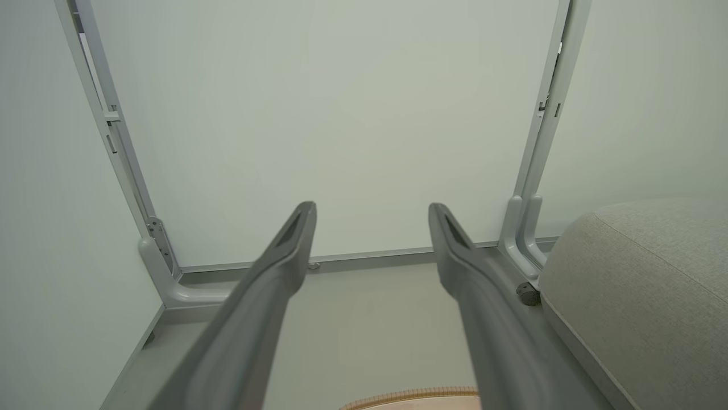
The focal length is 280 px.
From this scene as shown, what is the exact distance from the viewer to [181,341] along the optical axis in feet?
2.00

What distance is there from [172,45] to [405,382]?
0.78 metres

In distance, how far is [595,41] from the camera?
24.25 inches

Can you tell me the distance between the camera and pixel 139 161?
57.9 centimetres

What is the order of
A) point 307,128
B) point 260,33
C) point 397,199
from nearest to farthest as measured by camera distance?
1. point 260,33
2. point 307,128
3. point 397,199

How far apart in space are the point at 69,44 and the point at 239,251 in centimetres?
51.3

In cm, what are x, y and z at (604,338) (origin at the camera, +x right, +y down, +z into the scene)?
(40.3, 23.8, 45.1)

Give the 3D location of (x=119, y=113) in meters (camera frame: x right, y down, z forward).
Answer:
(-0.481, -0.165, 0.528)

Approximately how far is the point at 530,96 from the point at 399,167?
354mm

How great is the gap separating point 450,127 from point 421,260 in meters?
0.41

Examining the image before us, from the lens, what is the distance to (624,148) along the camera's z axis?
2.473 feet

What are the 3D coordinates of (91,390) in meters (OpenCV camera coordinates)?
(-0.419, 0.298, 0.396)

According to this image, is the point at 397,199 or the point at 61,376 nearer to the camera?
the point at 61,376

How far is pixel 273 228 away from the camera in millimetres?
704

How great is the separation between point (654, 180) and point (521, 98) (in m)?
0.58

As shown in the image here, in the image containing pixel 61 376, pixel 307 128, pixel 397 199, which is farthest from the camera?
pixel 397 199

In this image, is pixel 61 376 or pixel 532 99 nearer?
pixel 61 376

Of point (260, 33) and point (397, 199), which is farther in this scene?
point (397, 199)

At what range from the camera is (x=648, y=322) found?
1.255 feet

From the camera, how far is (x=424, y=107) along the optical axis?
629 mm

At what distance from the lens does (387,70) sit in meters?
0.58

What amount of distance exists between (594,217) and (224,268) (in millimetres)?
851

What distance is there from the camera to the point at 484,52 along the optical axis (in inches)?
23.47
